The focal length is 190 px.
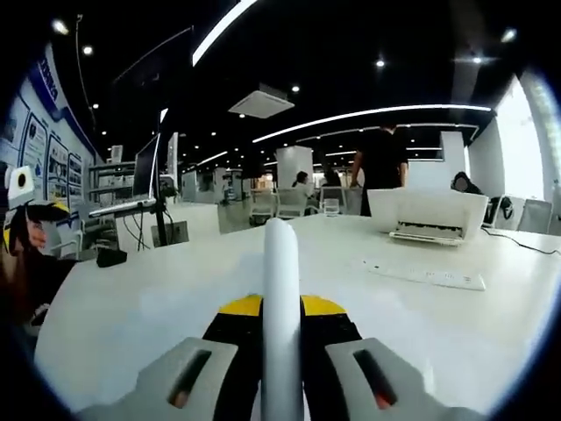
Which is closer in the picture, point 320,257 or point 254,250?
point 320,257

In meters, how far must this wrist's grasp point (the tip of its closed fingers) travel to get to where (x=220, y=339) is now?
0.080

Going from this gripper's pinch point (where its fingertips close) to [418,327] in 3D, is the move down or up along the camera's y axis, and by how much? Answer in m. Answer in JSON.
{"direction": "down", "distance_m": 0.074}

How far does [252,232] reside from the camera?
64.4 cm

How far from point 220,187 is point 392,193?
510.3 cm

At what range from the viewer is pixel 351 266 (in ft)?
1.100

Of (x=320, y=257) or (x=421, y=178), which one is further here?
(x=421, y=178)

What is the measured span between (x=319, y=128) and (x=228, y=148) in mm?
2762

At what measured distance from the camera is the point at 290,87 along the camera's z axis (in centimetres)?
279.1

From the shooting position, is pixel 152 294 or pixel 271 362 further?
pixel 152 294

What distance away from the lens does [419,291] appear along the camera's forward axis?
203mm

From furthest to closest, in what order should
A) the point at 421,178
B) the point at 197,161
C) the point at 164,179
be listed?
the point at 197,161 > the point at 164,179 > the point at 421,178

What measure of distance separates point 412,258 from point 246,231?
55.0 cm

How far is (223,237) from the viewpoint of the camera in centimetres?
59.5

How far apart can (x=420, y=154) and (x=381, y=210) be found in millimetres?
5921

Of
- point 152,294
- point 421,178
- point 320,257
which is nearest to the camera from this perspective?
point 152,294

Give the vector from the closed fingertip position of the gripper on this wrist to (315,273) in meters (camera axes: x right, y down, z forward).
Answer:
(0.051, 0.054, 0.193)

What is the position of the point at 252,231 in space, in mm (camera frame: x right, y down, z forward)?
(-107, 66, 679)

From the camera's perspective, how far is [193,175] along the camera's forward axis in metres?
3.404

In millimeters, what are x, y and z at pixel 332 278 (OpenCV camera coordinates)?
(88, 111, 292)

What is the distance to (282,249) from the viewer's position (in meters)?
0.108

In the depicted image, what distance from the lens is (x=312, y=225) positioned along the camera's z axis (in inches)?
28.51

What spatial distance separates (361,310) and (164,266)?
0.387 m

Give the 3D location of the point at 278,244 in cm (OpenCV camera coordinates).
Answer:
(-0.2, 1.9, 11.1)

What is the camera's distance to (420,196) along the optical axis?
1.427 feet

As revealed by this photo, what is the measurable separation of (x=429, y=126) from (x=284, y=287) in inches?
231.43

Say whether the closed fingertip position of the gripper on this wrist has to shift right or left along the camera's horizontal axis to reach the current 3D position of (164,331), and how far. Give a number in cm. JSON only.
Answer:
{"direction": "left", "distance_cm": 14.7}
